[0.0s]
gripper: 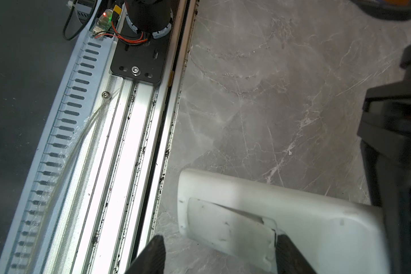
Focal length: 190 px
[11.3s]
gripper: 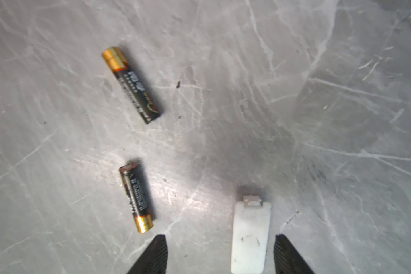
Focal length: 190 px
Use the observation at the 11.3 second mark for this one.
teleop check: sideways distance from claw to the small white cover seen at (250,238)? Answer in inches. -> 0.8 inches to the right
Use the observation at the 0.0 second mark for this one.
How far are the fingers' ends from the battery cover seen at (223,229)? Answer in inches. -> 0.9 inches
